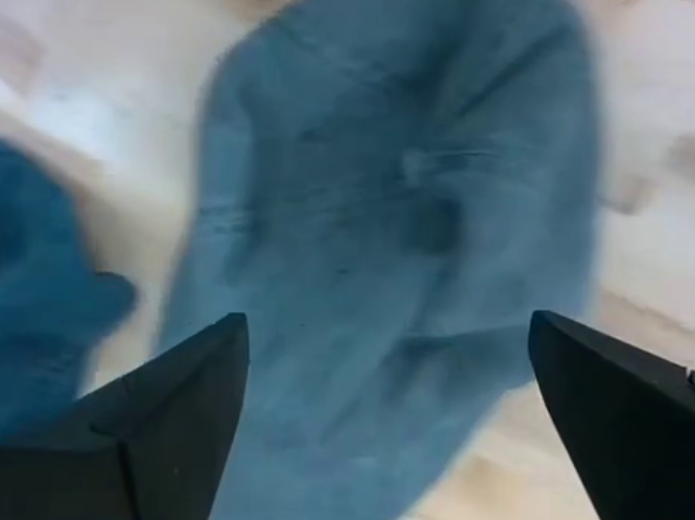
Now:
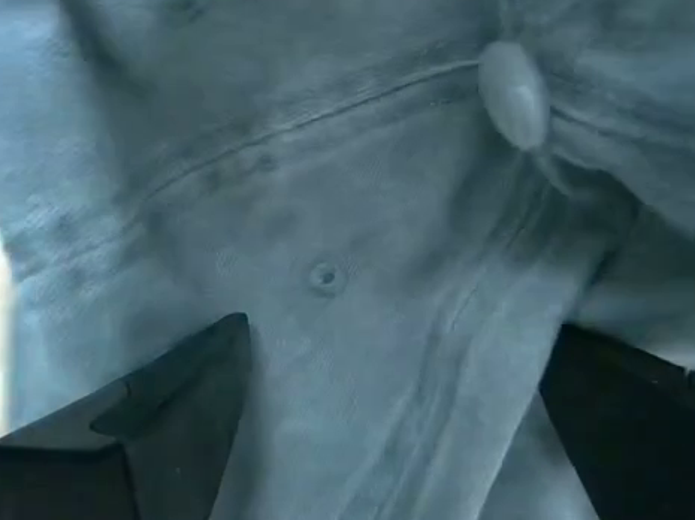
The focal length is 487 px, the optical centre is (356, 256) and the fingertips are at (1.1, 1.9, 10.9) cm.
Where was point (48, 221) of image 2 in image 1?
[217, 206]
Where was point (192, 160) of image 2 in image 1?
[283, 205]
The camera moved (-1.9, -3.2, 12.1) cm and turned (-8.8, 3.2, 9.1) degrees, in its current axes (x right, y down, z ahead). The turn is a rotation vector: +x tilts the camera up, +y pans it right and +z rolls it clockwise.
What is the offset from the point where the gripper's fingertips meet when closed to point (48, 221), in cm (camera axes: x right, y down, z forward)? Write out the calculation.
In image 1: (217, 206)
Lens distortion: small
With the camera's turn undone = (217, 206) rotated by (8.8, -3.2, -9.1) degrees = (171, 153)
Parallax in x = 171 − 48 = 123 px
Pixels from centre = 171 − 356 = -185 px
Depth = (focal length × move right − pixels from centre × move ahead) / parallax = (487 × (-1.9) − (-185) × 12.1) / 123 = (-925.3 − (-2238.5)) / 123 = 1313.2 / 123 = 10.7 cm
Right of the camera = (x − centre x) × depth / focal length = (48 − 356) × 10.7 / 487 = -6.8 cm
Down from the camera = (y − centre y) × depth / focal length = (221 − 256) × 10.7 / 487 = -0.8 cm
Offset = (right, down, depth) − fingertips = (-6.8, -0.8, 10.7) − (1.1, 1.9, 10.9) = (-7.9, -2.7, -0.2) cm
Between the fingers? no
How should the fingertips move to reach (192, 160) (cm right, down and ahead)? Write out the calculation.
In image 1: (283, 205)
Lens distortion: small
With the camera's turn undone = (283, 205) rotated by (8.8, -3.2, -9.1) degrees = (239, 142)
Parallax in x = 239 − 192 = 47 px
Pixels from centre = 239 − 356 = -117 px
Depth = (focal length × move right − pixels from centre × move ahead) / parallax = (487 × (-1.9) − (-117) × 12.1) / 47 = (-925.3 − (-1415.7)) / 47 = 490.4 / 47 = 10.4 cm
Right of the camera = (x − centre x) × depth / focal length = (192 − 356) × 10.4 / 487 = -3.5 cm
Down from the camera = (y − centre y) × depth / focal length = (160 − 256) × 10.4 / 487 = -2.1 cm
Offset = (right, down, depth) − fingertips = (-3.5, -2.1, 10.4) − (1.1, 1.9, 10.9) = (-4.6, -4.0, -0.5) cm
Between the fingers? no
